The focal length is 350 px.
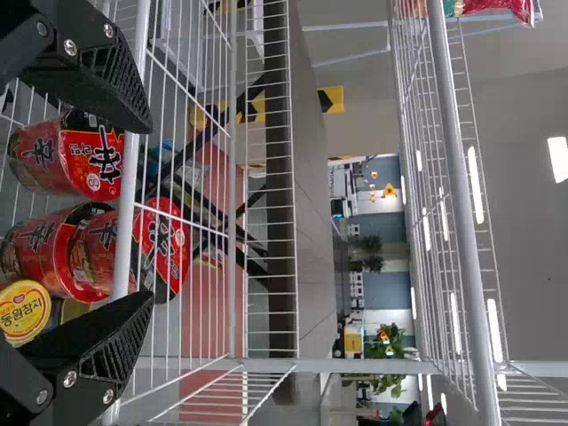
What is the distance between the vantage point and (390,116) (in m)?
1.79

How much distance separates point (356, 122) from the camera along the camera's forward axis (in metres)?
1.84

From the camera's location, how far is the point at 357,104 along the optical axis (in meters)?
1.68

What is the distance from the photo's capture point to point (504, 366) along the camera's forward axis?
17.51 inches
